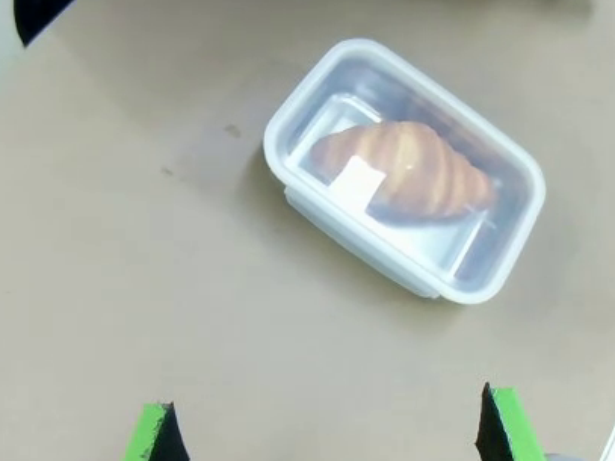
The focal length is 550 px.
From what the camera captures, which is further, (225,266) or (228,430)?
(225,266)

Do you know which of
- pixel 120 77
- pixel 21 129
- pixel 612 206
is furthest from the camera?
pixel 612 206

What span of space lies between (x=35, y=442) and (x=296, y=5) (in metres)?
0.41

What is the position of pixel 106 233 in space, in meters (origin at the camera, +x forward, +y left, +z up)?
(0.375, 0.143, -0.002)

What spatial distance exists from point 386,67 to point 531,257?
19.8 cm

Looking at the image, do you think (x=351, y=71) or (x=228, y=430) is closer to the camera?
(x=228, y=430)

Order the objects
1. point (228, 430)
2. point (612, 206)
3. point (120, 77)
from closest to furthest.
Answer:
1. point (228, 430)
2. point (120, 77)
3. point (612, 206)

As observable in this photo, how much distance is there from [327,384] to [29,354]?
0.21 m

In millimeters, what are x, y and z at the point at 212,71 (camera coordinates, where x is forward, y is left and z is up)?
(424, 76, 127)

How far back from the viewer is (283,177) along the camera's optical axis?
350 mm

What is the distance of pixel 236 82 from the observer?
424 mm

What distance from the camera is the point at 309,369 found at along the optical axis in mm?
377

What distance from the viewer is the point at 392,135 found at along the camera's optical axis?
1.273ft

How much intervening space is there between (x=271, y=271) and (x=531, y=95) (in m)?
0.30

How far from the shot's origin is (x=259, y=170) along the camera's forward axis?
0.41m

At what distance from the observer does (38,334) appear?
347 mm

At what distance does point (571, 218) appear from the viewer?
45.2 centimetres

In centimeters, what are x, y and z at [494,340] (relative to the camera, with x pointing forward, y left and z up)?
(40.8, -14.7, -8.6)

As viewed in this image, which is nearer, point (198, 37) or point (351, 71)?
point (351, 71)

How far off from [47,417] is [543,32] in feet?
1.85

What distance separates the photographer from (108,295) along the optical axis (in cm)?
36.4

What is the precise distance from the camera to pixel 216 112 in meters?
0.41

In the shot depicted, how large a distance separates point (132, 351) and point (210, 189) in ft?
0.42
